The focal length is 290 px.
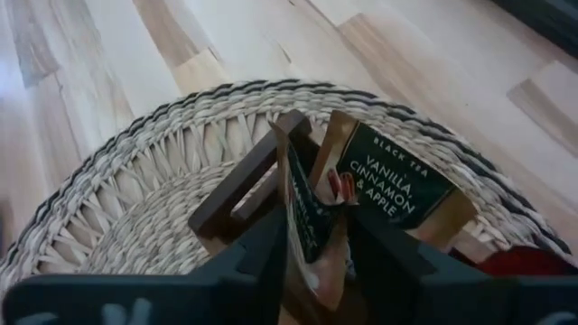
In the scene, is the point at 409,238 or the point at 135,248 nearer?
the point at 409,238

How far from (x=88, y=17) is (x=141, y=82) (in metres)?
0.122

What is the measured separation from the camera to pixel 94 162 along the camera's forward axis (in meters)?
0.224

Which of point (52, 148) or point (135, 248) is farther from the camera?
point (52, 148)

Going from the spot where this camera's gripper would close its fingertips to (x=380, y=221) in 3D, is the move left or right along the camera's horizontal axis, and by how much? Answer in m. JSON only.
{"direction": "right", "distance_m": 0.017}

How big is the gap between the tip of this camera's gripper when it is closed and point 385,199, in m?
0.026

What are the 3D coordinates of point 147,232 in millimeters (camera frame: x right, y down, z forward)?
(-95, 45, 195)

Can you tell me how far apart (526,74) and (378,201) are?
0.510ft

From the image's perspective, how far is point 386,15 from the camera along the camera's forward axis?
0.728ft

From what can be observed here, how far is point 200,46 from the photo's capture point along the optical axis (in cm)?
25.0

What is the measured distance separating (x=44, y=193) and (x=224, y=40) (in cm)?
19.0

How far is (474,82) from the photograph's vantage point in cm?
18.9

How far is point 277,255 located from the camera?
0.079m

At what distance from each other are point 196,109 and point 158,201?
0.073m

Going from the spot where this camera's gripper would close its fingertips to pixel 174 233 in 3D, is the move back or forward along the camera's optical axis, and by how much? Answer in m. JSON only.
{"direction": "forward", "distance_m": 0.081}

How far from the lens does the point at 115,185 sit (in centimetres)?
21.4

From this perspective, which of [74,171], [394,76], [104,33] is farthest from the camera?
[104,33]

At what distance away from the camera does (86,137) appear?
240mm

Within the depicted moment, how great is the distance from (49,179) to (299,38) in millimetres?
230

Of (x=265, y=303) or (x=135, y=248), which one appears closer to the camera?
(x=265, y=303)

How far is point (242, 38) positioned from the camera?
243mm

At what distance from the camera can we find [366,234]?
85 millimetres

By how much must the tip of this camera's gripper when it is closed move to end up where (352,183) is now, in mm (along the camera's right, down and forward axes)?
(14, -11, 5)

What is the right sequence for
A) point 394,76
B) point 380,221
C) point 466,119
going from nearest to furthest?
point 380,221 < point 466,119 < point 394,76

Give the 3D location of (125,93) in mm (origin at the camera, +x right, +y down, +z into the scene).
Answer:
(-141, -61, 249)

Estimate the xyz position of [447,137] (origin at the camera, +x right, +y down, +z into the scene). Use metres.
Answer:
(0.096, -0.016, 0.176)

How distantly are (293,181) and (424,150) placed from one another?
0.106 m
